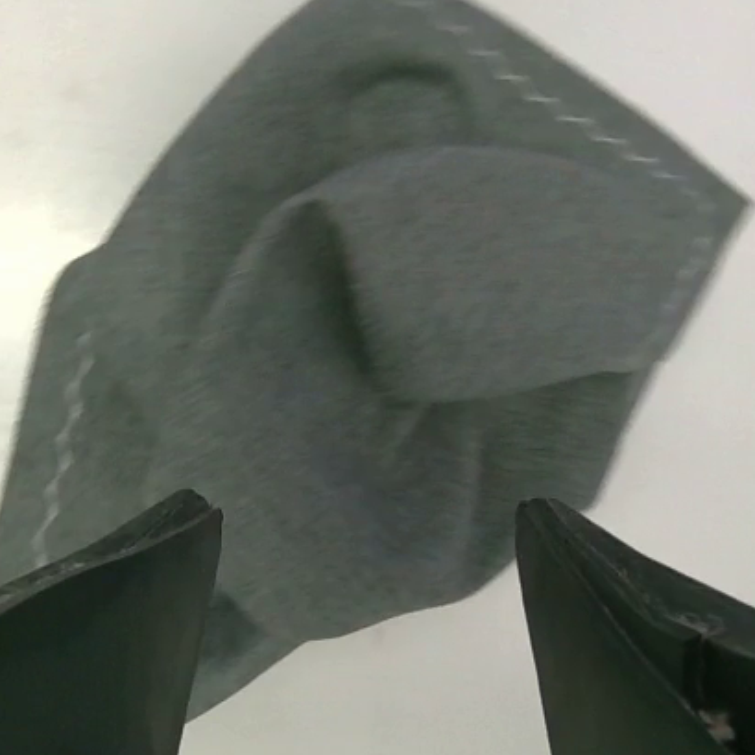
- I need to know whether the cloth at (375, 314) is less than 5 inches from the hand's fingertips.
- Nope.
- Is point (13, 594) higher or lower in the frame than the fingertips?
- Lower.
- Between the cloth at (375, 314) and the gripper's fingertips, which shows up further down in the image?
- The gripper's fingertips.
